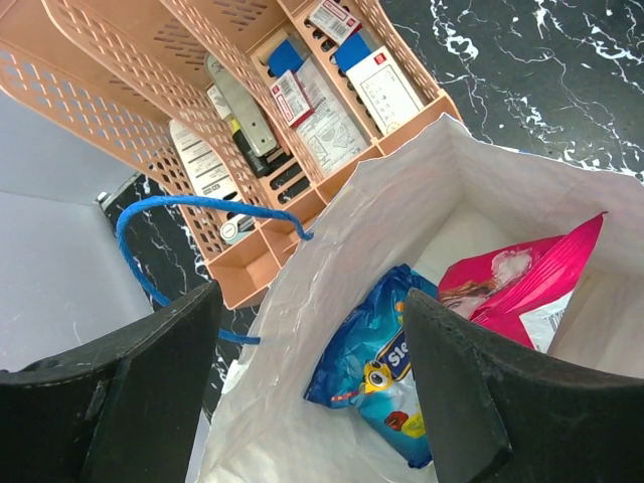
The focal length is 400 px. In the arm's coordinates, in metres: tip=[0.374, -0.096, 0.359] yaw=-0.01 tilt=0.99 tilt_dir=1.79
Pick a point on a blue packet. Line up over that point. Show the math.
Blue packet: at (363, 371)
Where the gripper would land: (405, 283)
Error right in the image ≈ -0.038 m
Error up in the image ≈ -0.092 m
Image right, in the arm's axes = (cos(yaw), sin(yaw)) = (cos(-0.01), sin(-0.01)) = (1.000, -0.010)
Image up, in the arm's axes = (-sin(yaw), cos(yaw)) = (0.010, 1.000)
Move = error right × image right + error up × image up = -0.038 × (1.000, -0.010) + (-0.092) × (0.010, 1.000) = (-0.039, -0.092) m
Target = tip + move = (0.374, -0.096) + (-0.039, -0.092) = (0.335, -0.188) m
Length of the move = √((-0.039)² + (-0.092)²) = 0.100 m
Lined up before moving (within 0.02 m)? 0.100 ≥ 0.02, so no
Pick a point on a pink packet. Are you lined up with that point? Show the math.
Pink packet: at (513, 289)
Where the gripper would land: (405, 283)
Error right in the image ≈ 0.083 m
Error up in the image ≈ 0.001 m
Image right, in the arm's axes = (cos(yaw), sin(yaw)) = (cos(-0.01), sin(-0.01)) = (1.000, -0.010)
Image up, in the arm's axes = (-sin(yaw), cos(yaw)) = (0.010, 1.000)
Move = error right × image right + error up × image up = 0.083 × (1.000, -0.010) + 0.001 × (0.010, 1.000) = (0.083, 0.000) m
Target = tip + move = (0.374, -0.096) + (0.083, 0.000) = (0.457, -0.096) m
Length of the move = √(0.083² + 0.000²) = 0.083 m
Lined up (within 0.02 m)? 0.083 ≥ 0.02, so no
